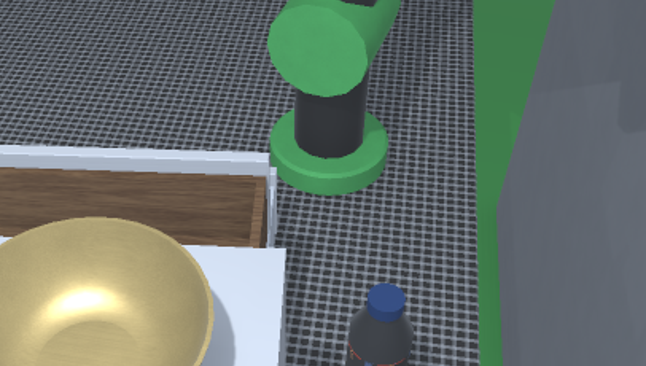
At what distance from the camera does the bowl near (72, 334) appear? Use a full sentence.
Answer:
In this image, the depth of the bowl near (72, 334) is roughly 49.5 centimeters.
Compute the depth of the surface at (303, 2) in camera coordinates. Use a full sentence.
Answer:
Relative to the camera, the surface at (303, 2) sits at a depth of 78.0 centimeters.
I'd like the distance from the camera to the surface at (377, 72). Use a full sentence.
Answer:
From the lens, the surface at (377, 72) is about 110.9 centimeters away.
Is the surface at (193, 354) or the surface at (118, 215) the nearer one? Use a full sentence.
Answer:
Between the surface at (193, 354) and the surface at (118, 215), the one more in the foreground is the surface at (193, 354).
